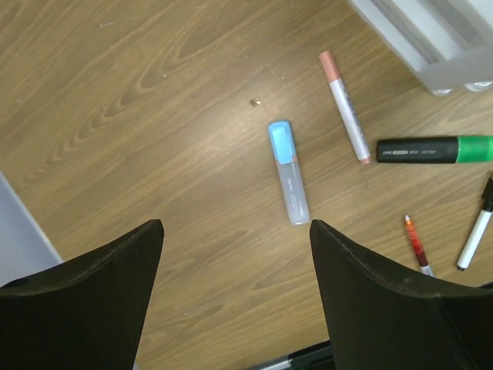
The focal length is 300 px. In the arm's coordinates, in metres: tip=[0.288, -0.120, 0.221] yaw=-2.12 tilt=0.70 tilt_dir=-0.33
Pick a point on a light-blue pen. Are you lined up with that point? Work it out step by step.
Light-blue pen: at (280, 130)
Spot straight below the gripper: (275, 170)
Gap right in the image ≈ 0.005 m
Gap up in the image ≈ 0.045 m
Image right, in the arm's axes = (cos(yaw), sin(yaw)) = (cos(-2.12), sin(-2.12)) = (-0.522, -0.853)
Image up, in the arm's axes = (-sin(yaw), cos(yaw)) = (0.853, -0.522)
Move = gap right · image right + gap up · image up = 0.005 · (-0.522, -0.853) + 0.045 · (0.853, -0.522) = (0.036, -0.028) m
Target = tip + move = (0.288, -0.120) + (0.036, -0.028) = (0.324, -0.148) m
Length of the move = √(0.036² + (-0.028)²) = 0.046 m
Lined up (within 0.02 m)? 0.046 ≥ 0.02, so no
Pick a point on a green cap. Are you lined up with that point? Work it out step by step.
Green cap: at (474, 148)
Spot straight below the gripper: (275, 170)
Gap right in the image ≈ 0.195 m
Gap up in the image ≈ 0.029 m
Image right, in the arm's axes = (cos(yaw), sin(yaw)) = (cos(-2.12), sin(-2.12)) = (-0.522, -0.853)
Image up, in the arm's axes = (-sin(yaw), cos(yaw)) = (0.853, -0.522)
Move = gap right · image right + gap up · image up = 0.195 · (-0.522, -0.853) + 0.029 · (0.853, -0.522) = (-0.077, -0.181) m
Target = tip + move = (0.288, -0.120) + (-0.077, -0.181) = (0.211, -0.301) m
Length of the move = √((-0.077)² + (-0.181)²) = 0.197 m
Lined up (within 0.02 m)? 0.197 ≥ 0.02, so no
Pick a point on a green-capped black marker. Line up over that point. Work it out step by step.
Green-capped black marker: at (442, 149)
Spot straight below the gripper: (275, 170)
Gap right in the image ≈ 0.166 m
Gap up in the image ≈ 0.027 m
Image right, in the arm's axes = (cos(yaw), sin(yaw)) = (cos(-2.12), sin(-2.12)) = (-0.522, -0.853)
Image up, in the arm's axes = (-sin(yaw), cos(yaw)) = (0.853, -0.522)
Move = gap right · image right + gap up · image up = 0.166 · (-0.522, -0.853) + 0.027 · (0.853, -0.522) = (-0.064, -0.156) m
Target = tip + move = (0.288, -0.120) + (-0.064, -0.156) = (0.224, -0.276) m
Length of the move = √((-0.064)² + (-0.156)²) = 0.169 m
Lined up before the move (within 0.02 m)? 0.169 ≥ 0.02, so no
